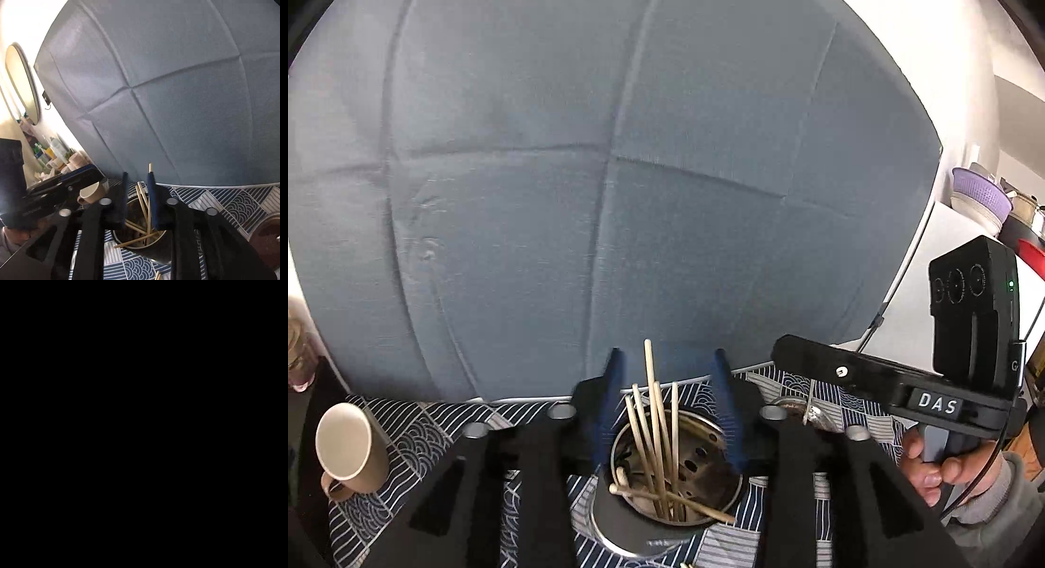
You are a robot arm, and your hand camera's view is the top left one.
How do pixel (138,105) and pixel (173,92) compare, which is closer to the camera?
pixel (173,92)
ok so the beige mug at (92,194) and the perforated metal utensil holder at (155,252), which one is further away from the camera in this shot
the beige mug
Checking: how far is pixel (244,189) from my camera right now?
about 24.9 cm
What distance separates pixel (136,70) from the camera?
about 21.5 cm
What depth would a depth sensor at the camera report for pixel (77,116)?
about 39.8 cm
I'd like the distance from the camera to pixel (113,255).
about 25.7 cm
